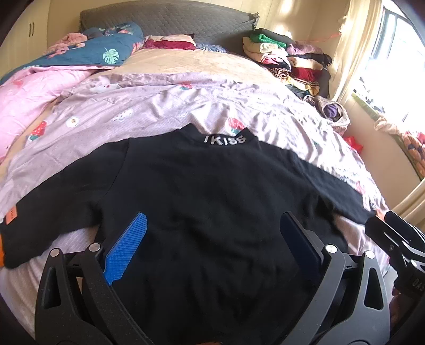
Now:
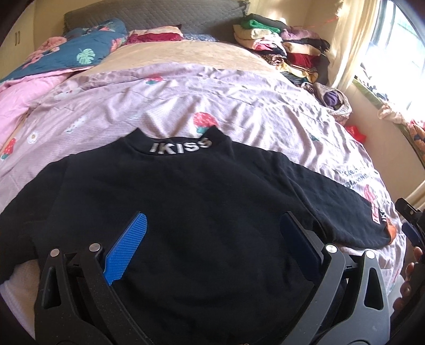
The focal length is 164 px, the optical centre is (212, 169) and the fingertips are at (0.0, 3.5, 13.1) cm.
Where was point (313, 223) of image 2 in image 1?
[318, 198]
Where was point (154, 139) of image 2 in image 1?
[202, 134]
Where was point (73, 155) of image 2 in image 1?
[133, 138]
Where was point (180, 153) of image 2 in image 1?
[225, 145]
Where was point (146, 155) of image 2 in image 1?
[201, 144]
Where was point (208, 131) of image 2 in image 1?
[242, 131]
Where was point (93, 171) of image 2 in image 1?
[157, 151]
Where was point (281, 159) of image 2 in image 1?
[293, 155]
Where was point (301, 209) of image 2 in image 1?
[309, 188]
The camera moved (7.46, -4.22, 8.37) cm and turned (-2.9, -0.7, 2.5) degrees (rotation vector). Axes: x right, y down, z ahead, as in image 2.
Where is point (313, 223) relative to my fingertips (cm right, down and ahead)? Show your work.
In image 1: (318, 198)
Lens distortion: too large to triangulate
Depth ≈ 18.8 cm
Right of the camera ≈ 14.1 cm
Down from the camera ≈ 7.6 cm
Offset = (right, down, depth) − fingertips = (14.1, 7.6, 18.8) − (0.0, 3.5, 13.1) = (14.1, 4.1, 5.7) cm
Would the fingertips close on that exact spot? no
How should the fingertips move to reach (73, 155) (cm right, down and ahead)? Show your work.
In image 1: (133, 138)
Lens distortion: too large to triangulate
Depth ≈ 18.9 cm
Right of the camera ≈ -21.9 cm
Down from the camera ≈ -2.2 cm
Offset = (right, down, depth) − fingertips = (-21.9, -2.2, 18.9) − (0.0, 3.5, 13.1) = (-21.9, -5.7, 5.8) cm
Would the fingertips close on that exact spot? no
